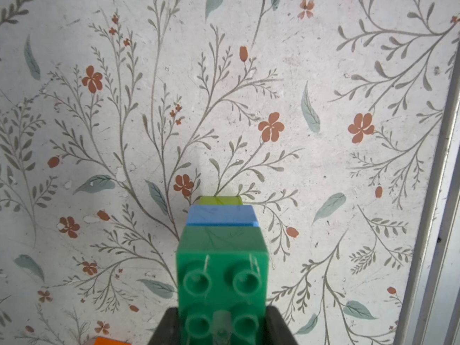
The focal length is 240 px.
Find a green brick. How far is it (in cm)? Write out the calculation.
Position in the image: (221, 254)
Opposite edges: (179, 312), (264, 312)
Size in the image = 264 - 179 = 85 px
Physical size ≈ 2.8 cm
Depth = focal length × physical size / size in the image = 240 × 2.8 / 85 = 7.9 cm
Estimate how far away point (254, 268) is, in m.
0.072
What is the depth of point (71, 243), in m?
0.182
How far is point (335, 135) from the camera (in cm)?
16.3
